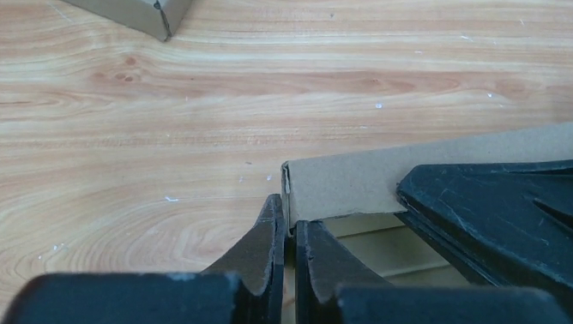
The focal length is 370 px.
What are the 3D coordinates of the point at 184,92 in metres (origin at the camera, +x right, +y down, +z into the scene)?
(-0.058, -0.040, 0.211)

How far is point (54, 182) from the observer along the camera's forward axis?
196mm

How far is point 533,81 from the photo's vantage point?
222mm

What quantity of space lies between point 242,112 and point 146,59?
6.5 cm

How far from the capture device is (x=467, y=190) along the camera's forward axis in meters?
0.108

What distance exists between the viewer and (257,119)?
0.209m

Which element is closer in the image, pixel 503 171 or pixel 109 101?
pixel 503 171

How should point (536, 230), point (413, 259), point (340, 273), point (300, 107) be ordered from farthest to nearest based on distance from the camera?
1. point (300, 107)
2. point (413, 259)
3. point (536, 230)
4. point (340, 273)

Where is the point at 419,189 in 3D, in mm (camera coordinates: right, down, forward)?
(40, 8, 111)

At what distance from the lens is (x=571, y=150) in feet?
0.425

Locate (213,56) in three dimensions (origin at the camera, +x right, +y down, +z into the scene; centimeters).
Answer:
(-4.3, -6.2, 21.8)

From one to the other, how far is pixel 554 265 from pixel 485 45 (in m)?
0.176

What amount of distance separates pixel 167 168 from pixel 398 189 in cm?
13.1

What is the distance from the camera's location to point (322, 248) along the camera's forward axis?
0.094 metres

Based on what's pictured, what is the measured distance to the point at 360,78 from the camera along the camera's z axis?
0.714ft

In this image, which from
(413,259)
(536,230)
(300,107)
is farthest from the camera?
(300,107)

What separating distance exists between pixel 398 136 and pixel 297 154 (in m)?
0.059

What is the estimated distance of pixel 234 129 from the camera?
8.15 inches

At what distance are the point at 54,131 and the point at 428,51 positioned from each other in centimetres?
22.0

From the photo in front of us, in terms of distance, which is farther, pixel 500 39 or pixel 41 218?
pixel 500 39

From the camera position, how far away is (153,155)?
0.201 metres

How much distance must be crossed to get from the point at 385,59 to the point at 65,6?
0.194m

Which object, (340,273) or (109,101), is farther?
(109,101)
